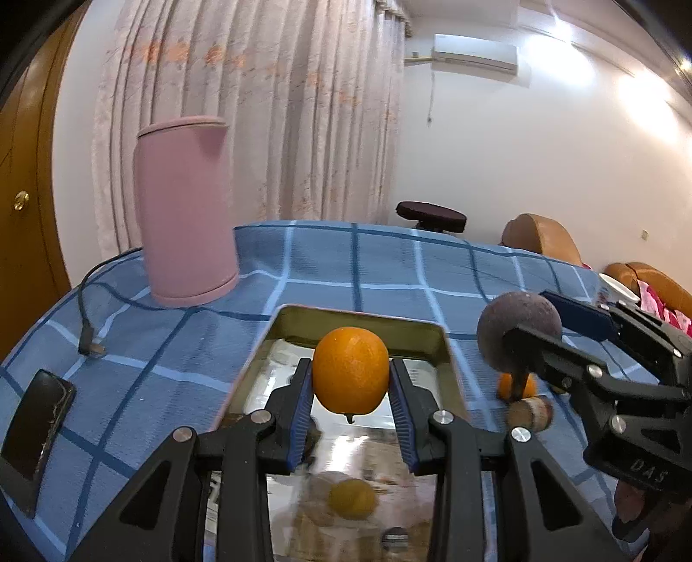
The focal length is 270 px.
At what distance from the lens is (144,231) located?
9.60 inches

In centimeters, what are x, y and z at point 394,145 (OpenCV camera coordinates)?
(43.5, -145.4, 221.9)

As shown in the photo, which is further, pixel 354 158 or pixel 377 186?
pixel 377 186

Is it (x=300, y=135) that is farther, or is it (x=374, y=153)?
(x=374, y=153)

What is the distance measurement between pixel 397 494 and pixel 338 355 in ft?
0.371

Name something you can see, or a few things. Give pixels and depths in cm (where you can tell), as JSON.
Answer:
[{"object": "pink cylindrical kettle", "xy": [184, 216], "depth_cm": 24.8}, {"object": "shiny metal tray", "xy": [441, 346], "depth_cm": 21.9}, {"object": "dark phone", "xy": [37, 432]}, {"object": "loose cable", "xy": [89, 337]}, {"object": "purple fruit", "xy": [509, 311], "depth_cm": 11.5}, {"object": "small brown jar", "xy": [530, 413], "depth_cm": 16.1}]

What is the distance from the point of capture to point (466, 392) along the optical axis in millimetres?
218

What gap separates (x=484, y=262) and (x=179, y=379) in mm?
477

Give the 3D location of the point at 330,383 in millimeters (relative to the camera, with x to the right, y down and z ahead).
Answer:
(-7, 34, 101)

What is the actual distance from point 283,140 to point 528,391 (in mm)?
1368

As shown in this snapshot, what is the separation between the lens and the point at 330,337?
0.370 ft

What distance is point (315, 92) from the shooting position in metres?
1.098

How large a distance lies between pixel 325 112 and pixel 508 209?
75.19 inches

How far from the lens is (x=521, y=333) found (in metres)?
0.101

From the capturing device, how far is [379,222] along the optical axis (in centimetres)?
247.4

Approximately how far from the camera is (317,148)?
1.351m

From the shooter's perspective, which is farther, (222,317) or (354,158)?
(354,158)

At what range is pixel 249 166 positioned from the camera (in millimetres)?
1040
